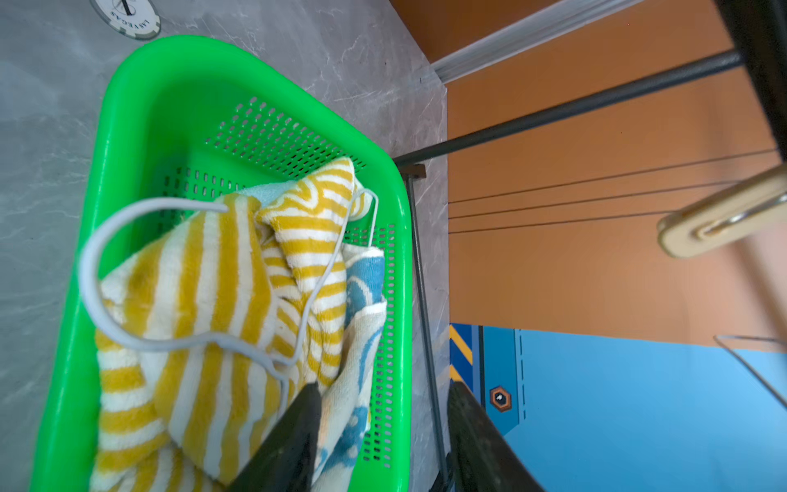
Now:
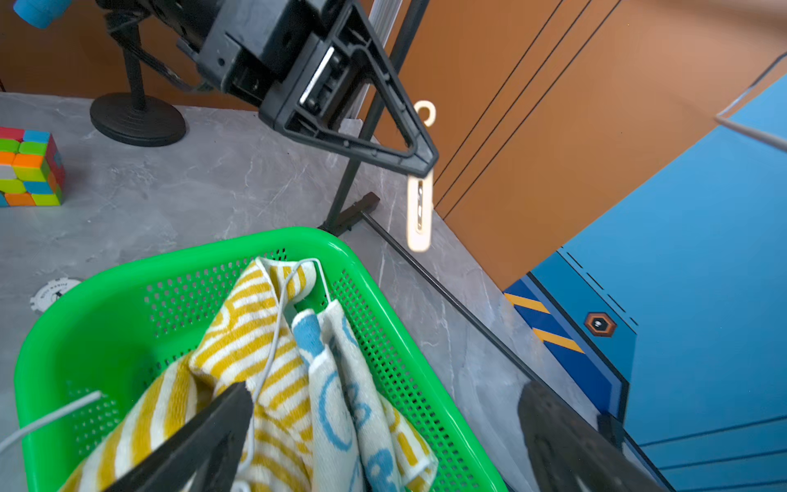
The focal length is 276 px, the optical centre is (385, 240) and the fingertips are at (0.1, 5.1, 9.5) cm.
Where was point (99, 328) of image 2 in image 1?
[186, 98]
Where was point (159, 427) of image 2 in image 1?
[246, 277]
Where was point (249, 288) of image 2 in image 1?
[340, 185]
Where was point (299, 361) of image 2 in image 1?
[345, 287]
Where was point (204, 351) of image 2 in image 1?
[286, 217]
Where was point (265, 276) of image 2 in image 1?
[352, 184]
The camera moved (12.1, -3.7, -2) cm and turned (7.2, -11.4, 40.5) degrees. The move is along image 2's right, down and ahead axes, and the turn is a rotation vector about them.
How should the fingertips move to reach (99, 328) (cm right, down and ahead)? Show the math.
In image 1: (186, 98)
Lens distortion: small
Corrected for the turn = (186, 98) rotated by (-7.2, 11.4, -40.5) degrees = (234, 271)
Disparity in x = 234 - 99 = 135 px
Pixels from centre = 234 - 385 = -151 px
Depth = (focal length * move right - pixels from centre * move ahead) / disparity = (276 * 12.1 - (-151) * (-2)) / 135 = (3339.6 - 302) / 135 = 3037.6 / 135 = 22.5 cm
Right of the camera ≈ -23.4 cm
Down from the camera ≈ 6.7 cm
Offset = (right, down, depth) - fingertips = (-23.4, 6.7, 22.5) - (0.1, 5.1, 9.5) = (-23.5, 1.6, 13.0) cm
Would the fingertips close on that exact spot? no
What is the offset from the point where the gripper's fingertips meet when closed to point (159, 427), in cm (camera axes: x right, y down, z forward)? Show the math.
In image 1: (246, 277)
Lens distortion: small
Corrected for the turn = (246, 277) rotated by (-7.2, 11.4, -40.5) degrees = (367, 370)
Disparity in x = 367 - 159 = 208 px
Pixels from centre = 367 - 385 = -18 px
Depth = (focal length * move right - pixels from centre * move ahead) / disparity = (276 * 12.1 - (-18) * (-2)) / 208 = (3339.6 - 36) / 208 = 3303.6 / 208 = 15.9 cm
Right of the camera ≈ -13.0 cm
Down from the camera ≈ 10.1 cm
Offset = (right, down, depth) - fingertips = (-13.0, 10.1, 15.9) - (0.1, 5.1, 9.5) = (-13.1, 5.0, 6.4) cm
Would the fingertips close on that exact spot? no
